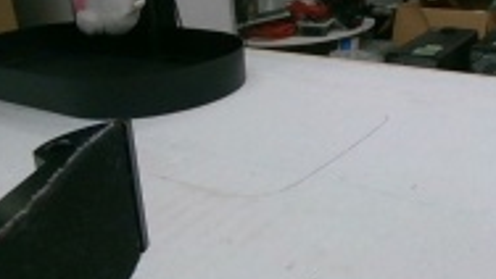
depth check: pixel x=25, y=98 beyond pixel x=270, y=146? Return a boolean.
True
How far away from the viewer does pixel x=417, y=275 sit?
212 mm.
Next: depth of pixel x=38, y=117 minus depth of pixel x=354, y=243.
216 mm.
Relative to the camera, is pixel x=151, y=209 farther off than pixel x=99, y=41? Return a boolean.
False
In the actual world, pixel x=38, y=117 is how far from pixel x=151, y=209?
201 mm.
